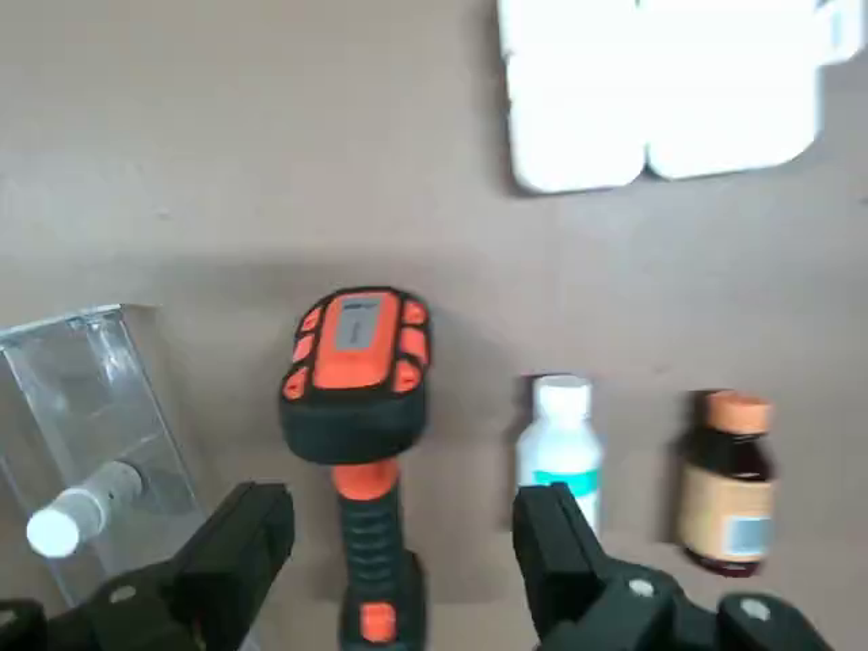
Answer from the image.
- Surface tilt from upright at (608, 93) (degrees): 76
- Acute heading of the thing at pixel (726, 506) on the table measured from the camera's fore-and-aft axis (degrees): 3
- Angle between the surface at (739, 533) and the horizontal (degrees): 16
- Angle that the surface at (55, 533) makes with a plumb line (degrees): 64
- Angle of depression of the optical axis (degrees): 81
